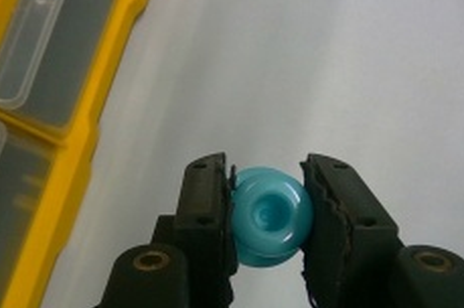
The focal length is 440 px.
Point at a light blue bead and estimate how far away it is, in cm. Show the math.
Pixel: (274, 213)
Opposite edges: (267, 265), (276, 171)
Apparent span = sqrt((276 - 267)^2 + (265 - 171)^2) = 94 px
Real span ≈ 2.1 cm
Distance from the camera = focal length * real span / apparent span = 440 * 2.1 / 94 = 9.8 cm
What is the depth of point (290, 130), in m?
0.28
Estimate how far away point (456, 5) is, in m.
0.28
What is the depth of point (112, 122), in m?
0.30
